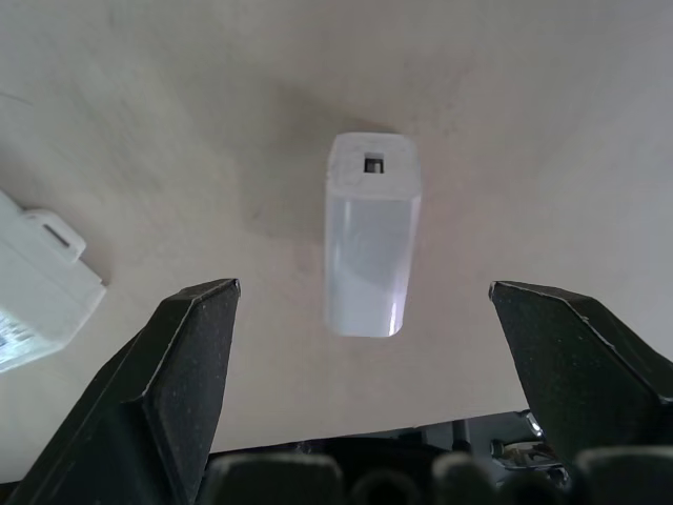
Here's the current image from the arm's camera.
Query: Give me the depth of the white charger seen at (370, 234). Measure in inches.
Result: roughly 3.8 inches
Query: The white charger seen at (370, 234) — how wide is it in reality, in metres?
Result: roughly 0.022 metres
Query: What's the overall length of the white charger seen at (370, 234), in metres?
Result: roughly 0.057 metres
